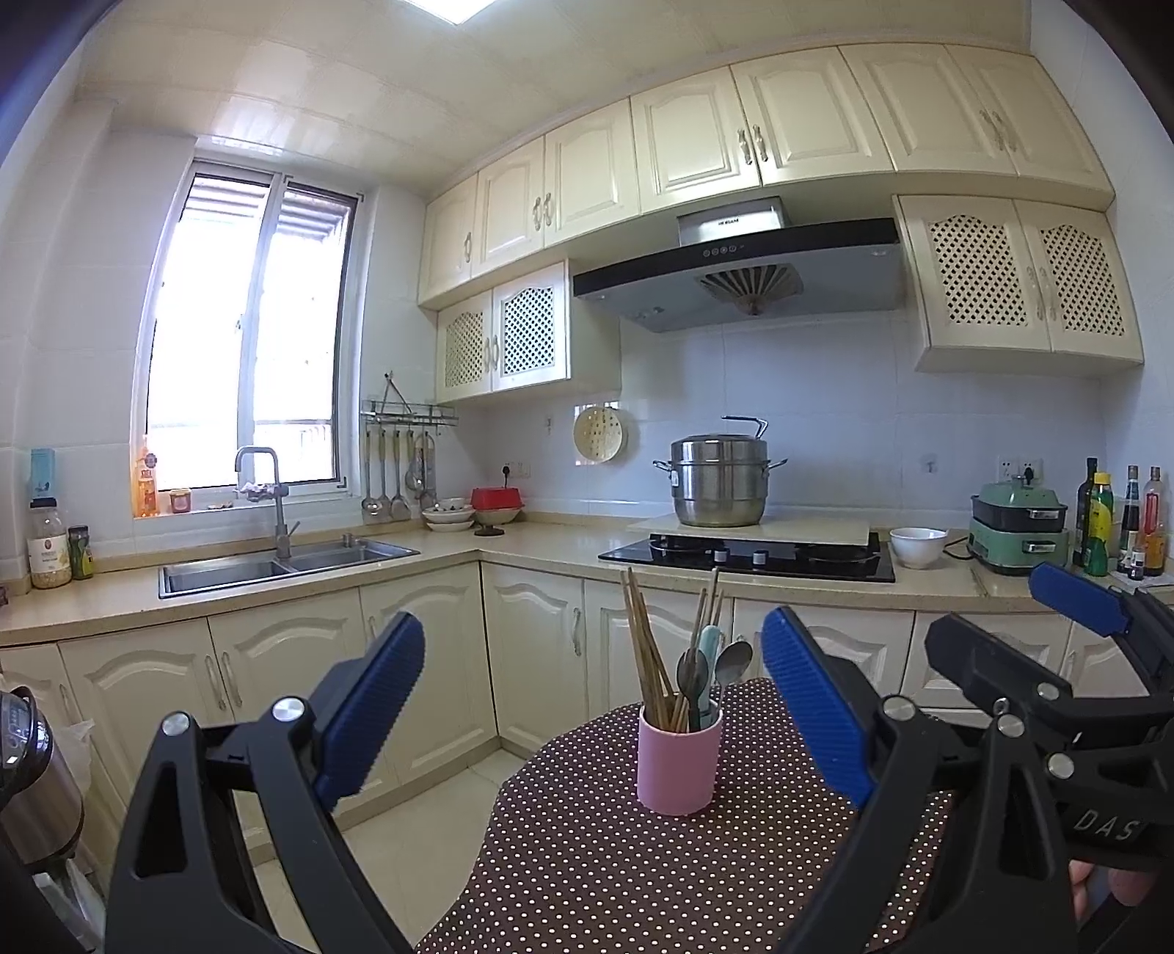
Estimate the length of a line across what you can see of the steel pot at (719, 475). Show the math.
Actual size ≈ 28.0 cm
Opposite edges: (673, 503), (768, 455)
Apparent size = √((768 - 673)² + (503 - 455)²) = 106 px
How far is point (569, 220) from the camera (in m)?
1.230
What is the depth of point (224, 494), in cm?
111.6
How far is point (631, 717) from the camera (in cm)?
54.8
